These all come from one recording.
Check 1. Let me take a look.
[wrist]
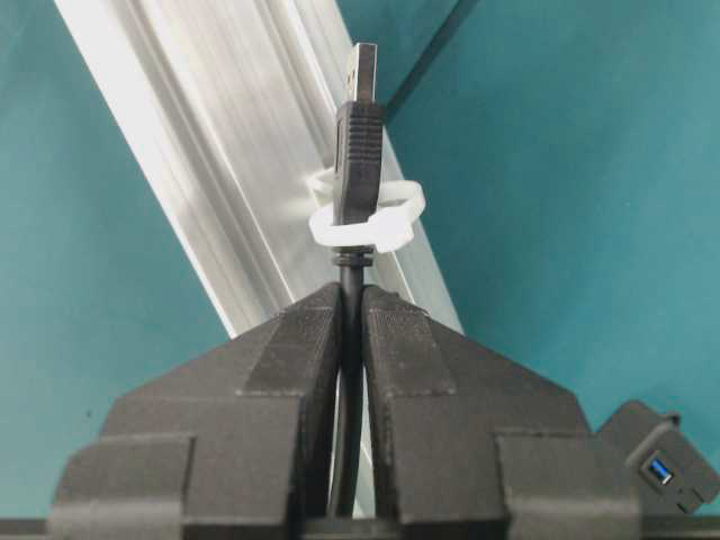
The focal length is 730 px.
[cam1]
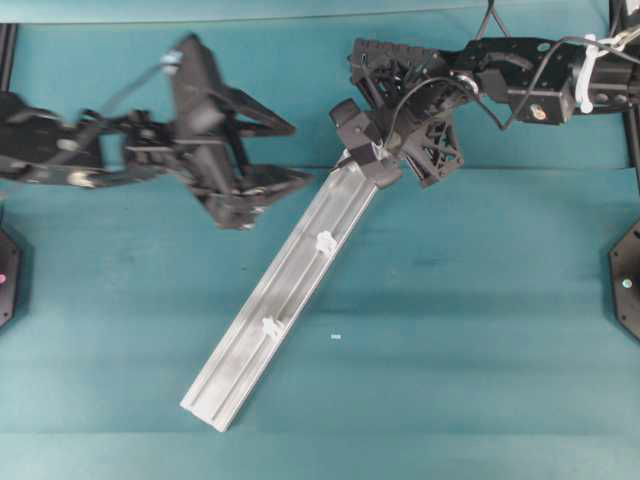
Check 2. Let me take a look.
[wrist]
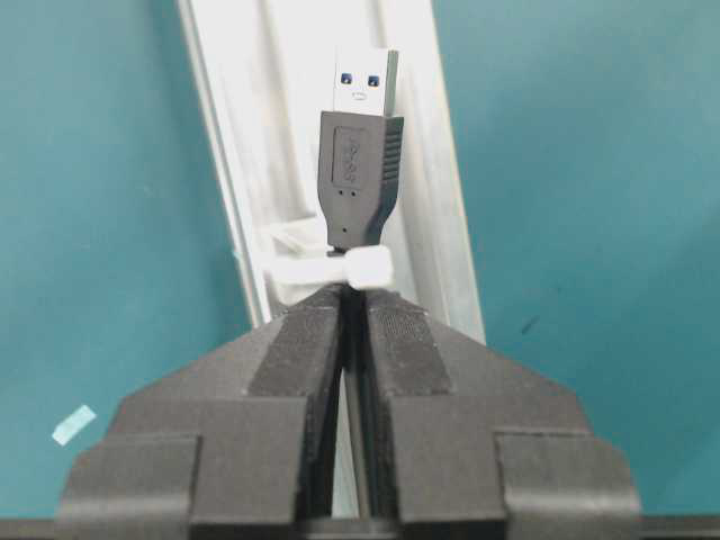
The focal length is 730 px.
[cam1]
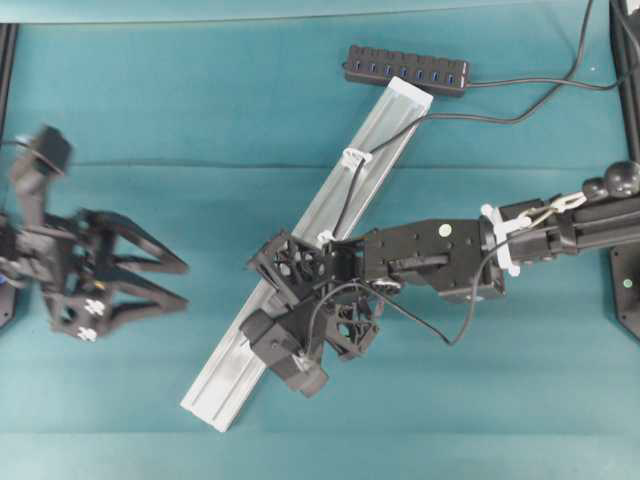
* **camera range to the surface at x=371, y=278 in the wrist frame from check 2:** 132 millimetres
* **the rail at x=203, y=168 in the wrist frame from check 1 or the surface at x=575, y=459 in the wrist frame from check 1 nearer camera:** the surface at x=575, y=459 in the wrist frame from check 1
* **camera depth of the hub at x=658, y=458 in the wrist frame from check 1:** 260 millimetres
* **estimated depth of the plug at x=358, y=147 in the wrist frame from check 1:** 133 millimetres
